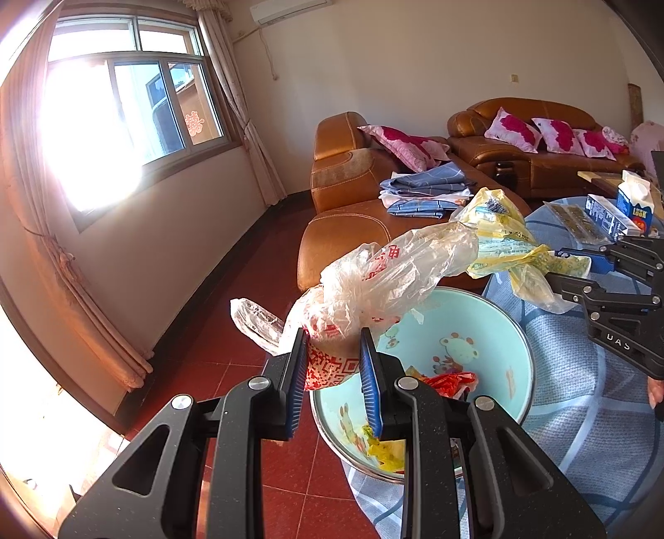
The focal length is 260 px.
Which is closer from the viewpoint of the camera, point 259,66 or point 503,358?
point 503,358

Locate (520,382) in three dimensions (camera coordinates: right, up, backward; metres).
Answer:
(0.178, -0.104, -0.177)

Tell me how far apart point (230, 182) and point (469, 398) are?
2.276 metres

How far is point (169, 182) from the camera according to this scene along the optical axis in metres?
1.352

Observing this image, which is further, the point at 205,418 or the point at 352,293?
the point at 352,293

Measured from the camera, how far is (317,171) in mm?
1255

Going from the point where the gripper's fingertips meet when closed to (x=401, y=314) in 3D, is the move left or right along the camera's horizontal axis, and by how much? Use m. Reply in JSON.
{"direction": "right", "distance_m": 0.035}

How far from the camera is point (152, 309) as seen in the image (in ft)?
3.821

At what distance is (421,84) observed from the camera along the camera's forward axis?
1924 mm

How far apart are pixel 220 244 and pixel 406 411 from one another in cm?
202.6

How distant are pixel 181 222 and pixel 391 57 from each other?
240.8 centimetres

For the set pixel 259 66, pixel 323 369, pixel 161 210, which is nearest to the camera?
pixel 323 369

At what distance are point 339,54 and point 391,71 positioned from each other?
550mm

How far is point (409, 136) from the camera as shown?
4.769 feet

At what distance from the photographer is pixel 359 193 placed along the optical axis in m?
1.196

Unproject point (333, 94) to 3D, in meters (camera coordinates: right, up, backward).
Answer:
(0.008, 1.791, -2.131)

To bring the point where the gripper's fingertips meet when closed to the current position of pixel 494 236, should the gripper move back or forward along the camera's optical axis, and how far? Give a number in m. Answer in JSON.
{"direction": "forward", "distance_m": 0.044}

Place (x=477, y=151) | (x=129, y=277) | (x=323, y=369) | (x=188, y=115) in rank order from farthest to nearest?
1. (x=188, y=115)
2. (x=477, y=151)
3. (x=129, y=277)
4. (x=323, y=369)

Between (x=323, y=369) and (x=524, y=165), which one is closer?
(x=323, y=369)

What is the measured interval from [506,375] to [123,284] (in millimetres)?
1480

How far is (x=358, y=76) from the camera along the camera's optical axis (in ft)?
6.500

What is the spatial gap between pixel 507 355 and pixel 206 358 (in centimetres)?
129.1

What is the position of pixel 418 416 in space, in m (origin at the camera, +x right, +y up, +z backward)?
(0.024, -0.041, -0.061)

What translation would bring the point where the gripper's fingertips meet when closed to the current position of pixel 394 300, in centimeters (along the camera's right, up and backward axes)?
(3.0, 2.1, 1.0)

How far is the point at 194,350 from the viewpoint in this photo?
1212 mm

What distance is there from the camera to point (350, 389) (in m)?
0.301

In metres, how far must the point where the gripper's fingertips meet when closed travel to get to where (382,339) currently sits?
0.214
